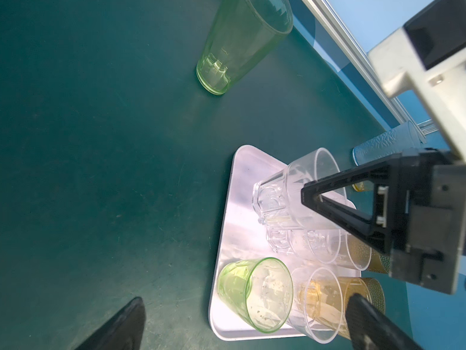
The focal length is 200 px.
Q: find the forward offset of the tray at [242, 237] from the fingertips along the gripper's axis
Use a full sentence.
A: The fingertips would come level with the tray at [242, 237] after a forward move of 17.4cm.
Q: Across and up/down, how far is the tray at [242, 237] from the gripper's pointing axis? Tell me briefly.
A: The gripper should go 0.5cm to the left and 11.7cm down.
